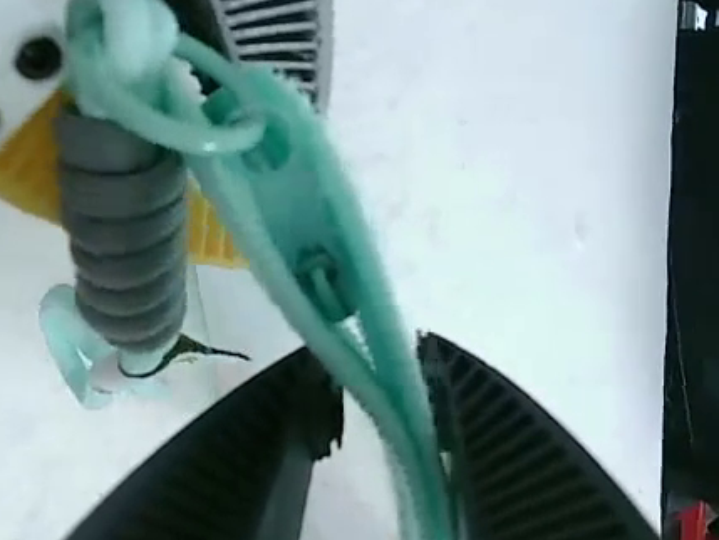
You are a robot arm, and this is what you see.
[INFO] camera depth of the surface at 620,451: 19.4 inches
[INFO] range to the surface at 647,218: 20.4 inches
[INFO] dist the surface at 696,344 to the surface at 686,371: 1.0 inches
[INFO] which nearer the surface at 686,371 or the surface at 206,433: The surface at 206,433
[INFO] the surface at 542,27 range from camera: 17.5 inches
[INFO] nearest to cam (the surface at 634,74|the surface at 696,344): The surface at 634,74
